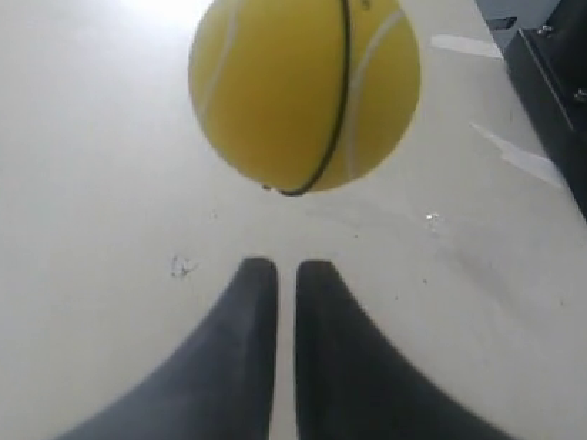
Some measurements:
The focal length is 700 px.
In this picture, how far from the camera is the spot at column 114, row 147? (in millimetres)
337
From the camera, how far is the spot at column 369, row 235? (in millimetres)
342
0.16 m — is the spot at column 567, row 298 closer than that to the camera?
no
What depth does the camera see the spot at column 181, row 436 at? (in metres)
0.066
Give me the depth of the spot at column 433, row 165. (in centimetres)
39.1
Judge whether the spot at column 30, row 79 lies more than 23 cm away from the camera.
yes
